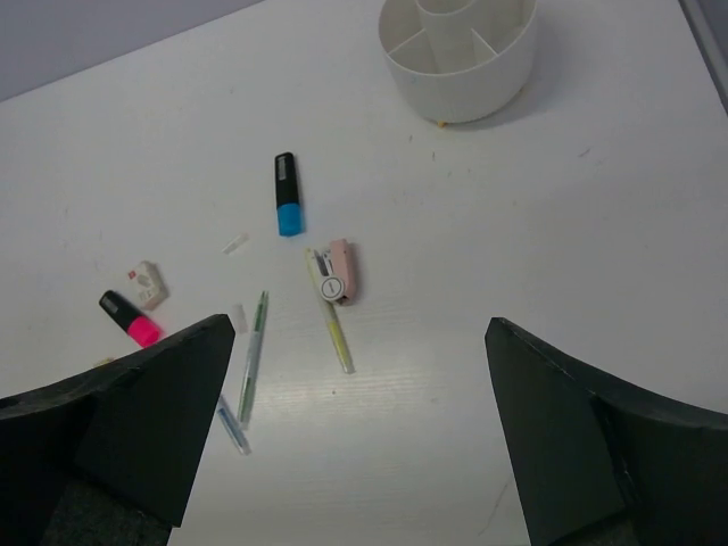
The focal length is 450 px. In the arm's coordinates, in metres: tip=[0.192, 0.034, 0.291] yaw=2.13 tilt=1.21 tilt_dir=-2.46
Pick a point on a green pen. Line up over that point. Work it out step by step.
Green pen: at (256, 336)
Going straight down, the gripper lands at: (471, 385)
Error right in the picture ~ -0.222 m
Error up in the picture ~ 0.054 m
Picture right, in the arm's axes = (cos(yaw), sin(yaw)) = (cos(2.13), sin(2.13)) = (-0.531, 0.848)
Picture up, in the arm's axes = (-sin(yaw), cos(yaw)) = (-0.848, -0.531)
Move = error right * picture right + error up * picture up = -0.222 * (-0.531, 0.848) + 0.054 * (-0.848, -0.531) = (0.072, -0.217) m
Goal = tip + move = (0.192, 0.034) + (0.072, -0.217) = (0.264, -0.183) m
Length of the move = sqrt(0.072**2 + (-0.217)**2) = 0.229 m
Lined up already (within 0.02 m)? 0.229 >= 0.02, so no
